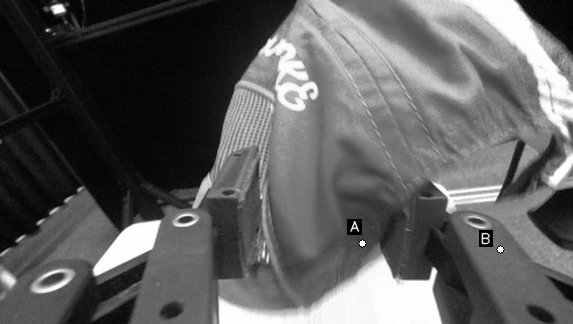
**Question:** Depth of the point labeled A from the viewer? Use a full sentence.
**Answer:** The picture puts the point labeled A at a depth of 4.1 in.

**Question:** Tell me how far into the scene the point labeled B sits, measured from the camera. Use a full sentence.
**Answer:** The point labeled B has a depth from the camera of 2.5 in.

